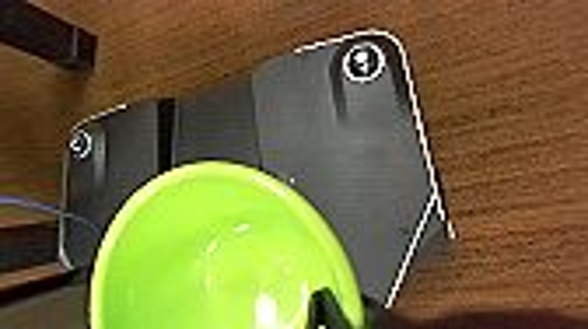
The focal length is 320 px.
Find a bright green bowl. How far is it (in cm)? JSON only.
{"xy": [222, 253], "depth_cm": 16.8}
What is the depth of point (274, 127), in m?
0.475
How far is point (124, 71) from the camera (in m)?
0.868
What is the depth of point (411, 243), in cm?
38.2
